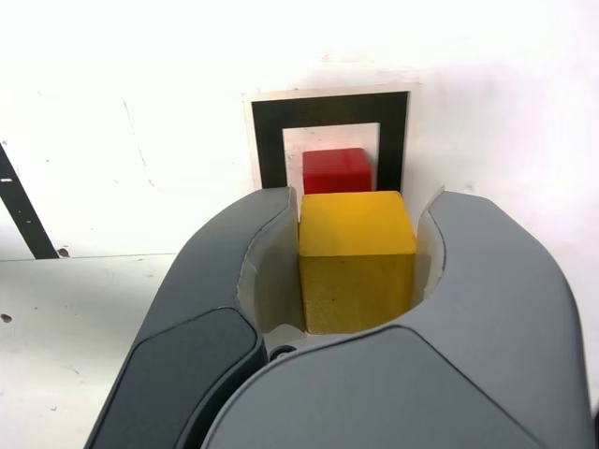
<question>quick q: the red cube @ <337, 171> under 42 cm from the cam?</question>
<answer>Yes</answer>
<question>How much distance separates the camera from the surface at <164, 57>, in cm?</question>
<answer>21.4</answer>
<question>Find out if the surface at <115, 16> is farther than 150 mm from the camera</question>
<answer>Yes</answer>
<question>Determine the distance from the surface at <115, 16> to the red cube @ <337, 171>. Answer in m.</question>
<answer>0.153</answer>
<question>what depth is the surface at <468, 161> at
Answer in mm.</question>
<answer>246</answer>
